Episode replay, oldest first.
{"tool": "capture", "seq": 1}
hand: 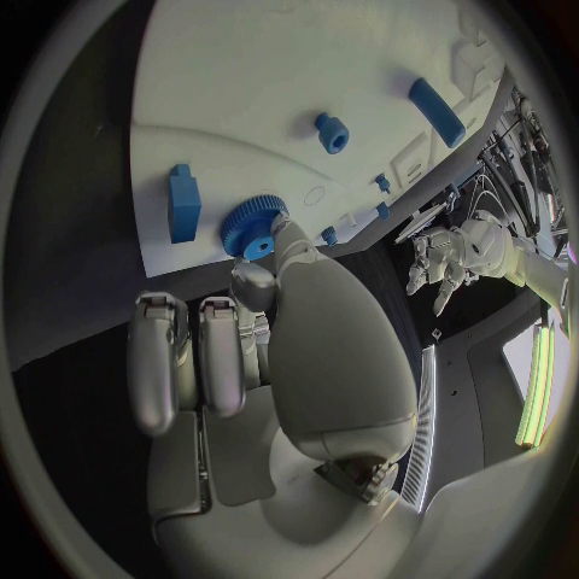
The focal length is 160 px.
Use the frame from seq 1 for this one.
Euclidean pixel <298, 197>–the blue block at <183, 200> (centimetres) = 11
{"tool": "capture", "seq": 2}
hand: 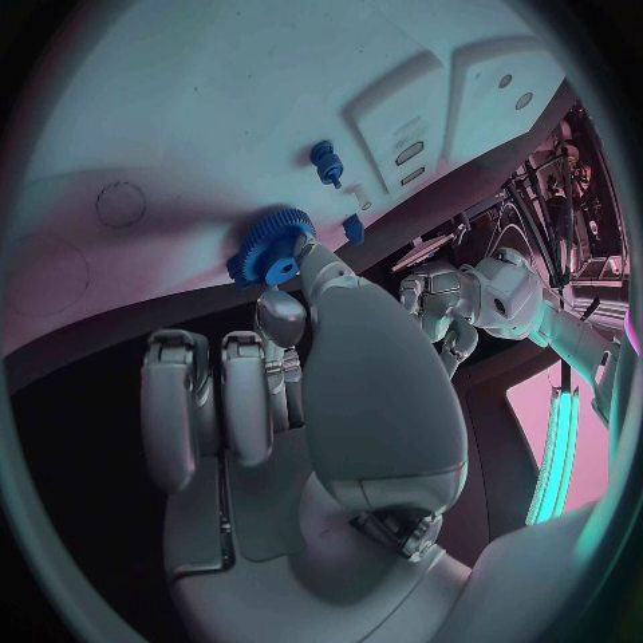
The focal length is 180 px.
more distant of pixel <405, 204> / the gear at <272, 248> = pixel <405, 204>
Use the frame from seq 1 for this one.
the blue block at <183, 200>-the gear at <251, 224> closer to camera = blue block
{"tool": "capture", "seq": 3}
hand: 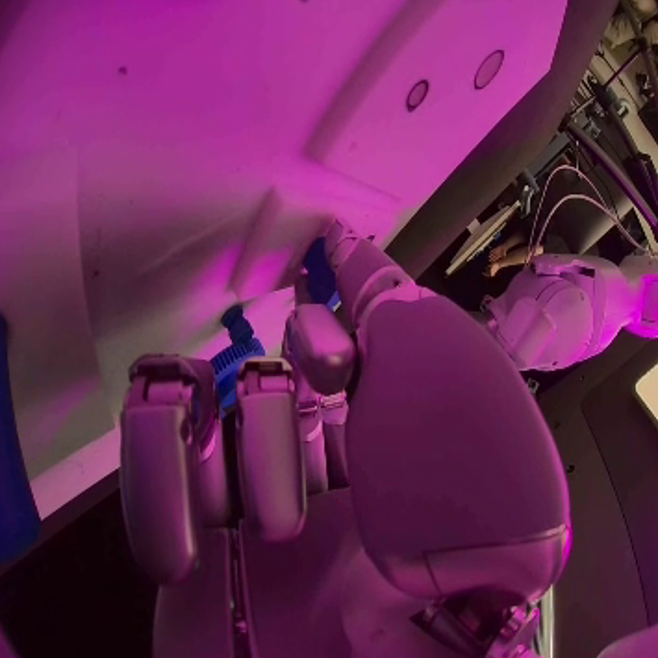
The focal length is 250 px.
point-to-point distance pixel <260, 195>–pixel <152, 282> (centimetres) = 5
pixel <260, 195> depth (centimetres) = 9
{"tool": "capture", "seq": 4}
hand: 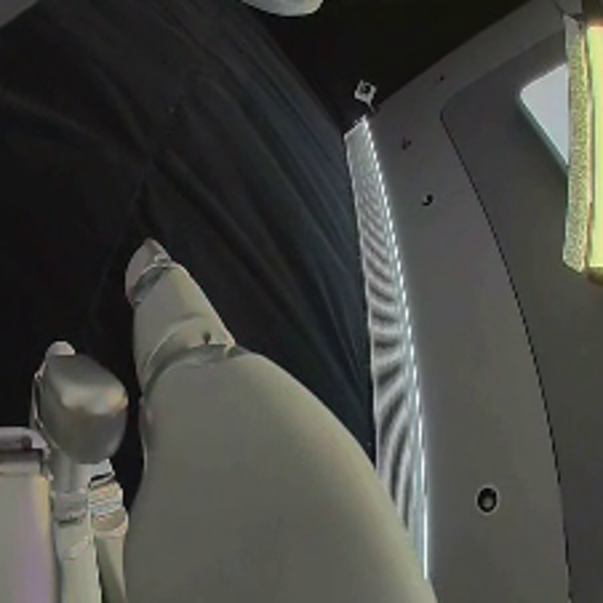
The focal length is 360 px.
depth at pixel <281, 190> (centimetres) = 157
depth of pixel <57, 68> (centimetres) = 75
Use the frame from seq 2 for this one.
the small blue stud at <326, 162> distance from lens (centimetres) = 8
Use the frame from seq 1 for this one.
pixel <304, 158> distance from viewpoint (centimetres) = 9
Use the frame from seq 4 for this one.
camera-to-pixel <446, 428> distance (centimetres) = 149
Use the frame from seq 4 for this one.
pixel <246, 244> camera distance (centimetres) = 118
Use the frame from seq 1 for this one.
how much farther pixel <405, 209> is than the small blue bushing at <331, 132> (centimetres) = 33
